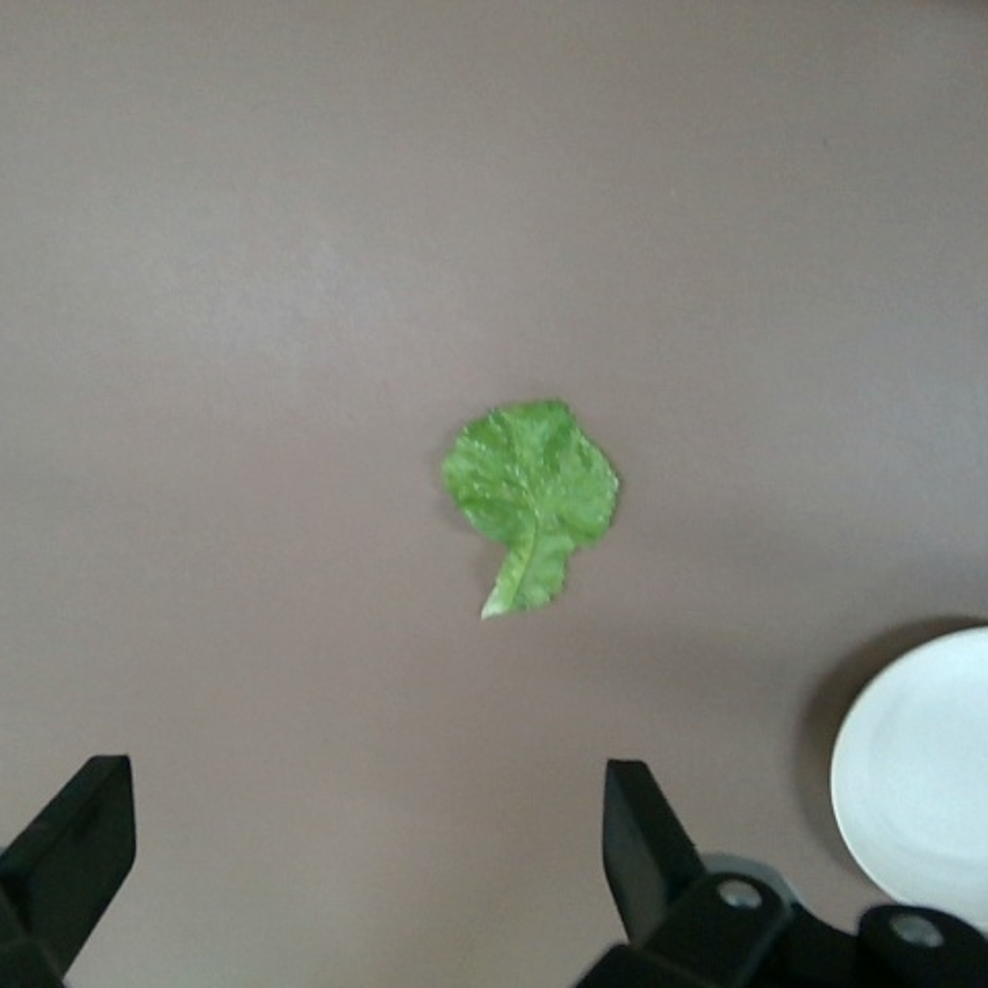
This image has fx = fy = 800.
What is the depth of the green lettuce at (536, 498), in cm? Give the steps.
Actual span ≈ 14.2 cm
Edge pixels: (510, 406), (561, 586)
Span in pixels = √((561 − 510)² + (586 − 406)²) = 187 px
Depth = focal length × actual span / span in pixels = 800 × 14.2 / 187 = 60.7 cm
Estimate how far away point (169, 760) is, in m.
0.676
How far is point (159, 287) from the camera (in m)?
0.628
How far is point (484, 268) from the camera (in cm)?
59.5
